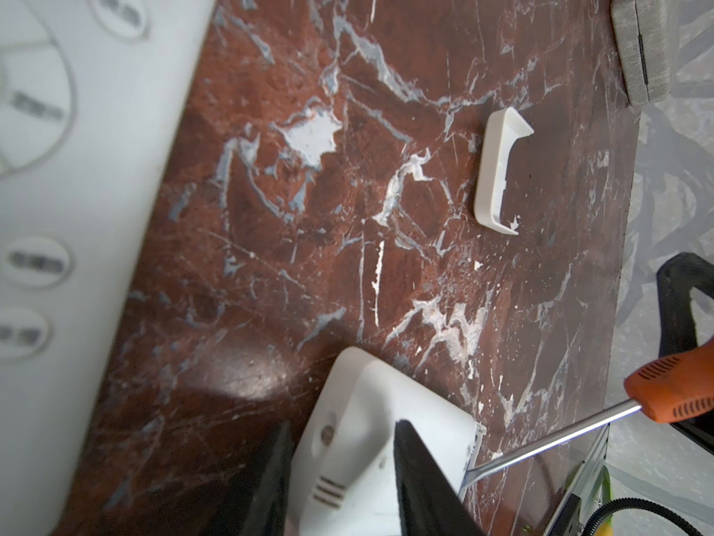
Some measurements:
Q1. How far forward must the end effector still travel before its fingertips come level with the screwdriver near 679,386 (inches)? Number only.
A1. 1.7

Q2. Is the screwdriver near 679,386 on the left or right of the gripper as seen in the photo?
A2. right

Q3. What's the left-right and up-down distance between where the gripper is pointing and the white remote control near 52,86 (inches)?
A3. left by 1.7, then up by 3.5

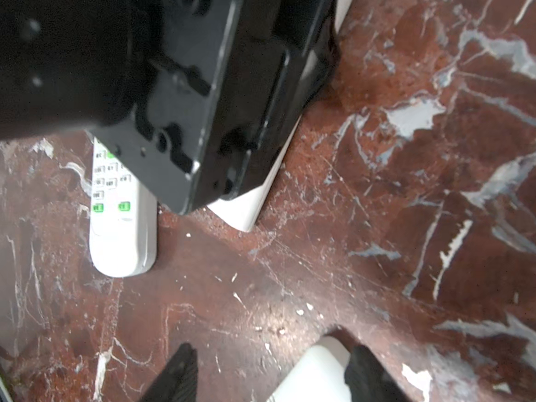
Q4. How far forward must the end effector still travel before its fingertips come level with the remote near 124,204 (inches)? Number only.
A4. 4.5

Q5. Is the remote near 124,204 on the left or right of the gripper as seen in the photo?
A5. left

